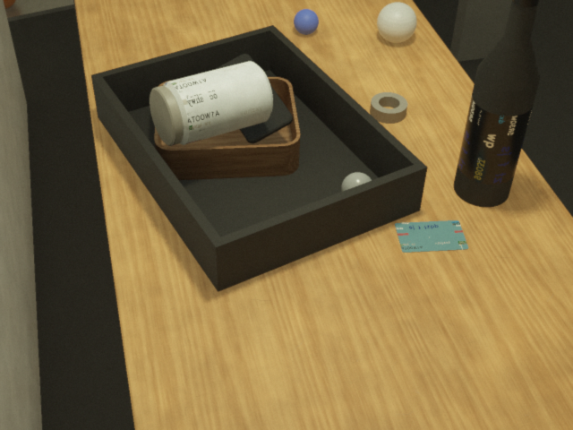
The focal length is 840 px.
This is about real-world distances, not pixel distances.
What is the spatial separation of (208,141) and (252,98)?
13.5 cm

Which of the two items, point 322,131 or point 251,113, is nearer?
point 251,113

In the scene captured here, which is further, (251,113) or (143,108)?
(143,108)

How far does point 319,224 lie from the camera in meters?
1.022

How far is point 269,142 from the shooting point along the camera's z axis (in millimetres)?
1207

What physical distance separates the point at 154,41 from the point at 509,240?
693 millimetres

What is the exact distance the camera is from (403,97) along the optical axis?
1.276 metres

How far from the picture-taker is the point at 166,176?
1.040 metres

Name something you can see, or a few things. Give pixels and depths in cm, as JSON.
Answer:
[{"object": "ball", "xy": [397, 22], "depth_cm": 138.0}, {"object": "card", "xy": [431, 236], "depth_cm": 107.9}]

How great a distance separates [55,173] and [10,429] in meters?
1.014

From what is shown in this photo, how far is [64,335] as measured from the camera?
68.60 inches

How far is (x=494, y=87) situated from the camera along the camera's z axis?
1002 millimetres

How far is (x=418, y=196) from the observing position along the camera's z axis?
43.07 inches

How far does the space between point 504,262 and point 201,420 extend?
1.414 feet

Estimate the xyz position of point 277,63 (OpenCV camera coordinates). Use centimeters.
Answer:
(-1.5, -23.9, 132.1)

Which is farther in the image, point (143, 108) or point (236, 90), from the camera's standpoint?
point (143, 108)

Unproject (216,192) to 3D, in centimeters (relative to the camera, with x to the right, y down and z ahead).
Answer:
(-9.5, -3.1, 113.0)

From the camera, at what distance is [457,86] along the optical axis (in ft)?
4.379
